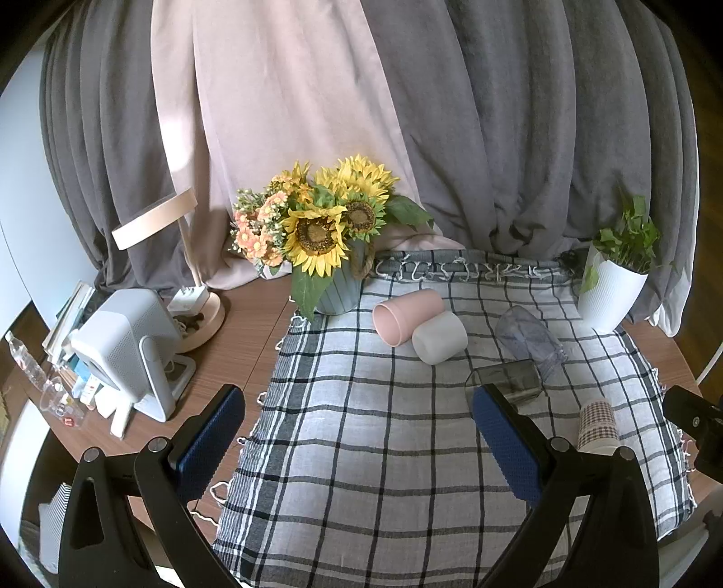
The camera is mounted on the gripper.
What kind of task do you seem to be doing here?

Probably picking up or sorting cups

Can you measure pixel (335, 367) to the pink cup at pixel (404, 314)? Give it in centimetres. Leave out the unit.

13.4

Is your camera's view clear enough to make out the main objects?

Yes, the view is bright and mostly sharp, with dark rounded corners.

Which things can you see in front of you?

Cups, checked cloth, flowers, potted plant, lamp, curtains, table

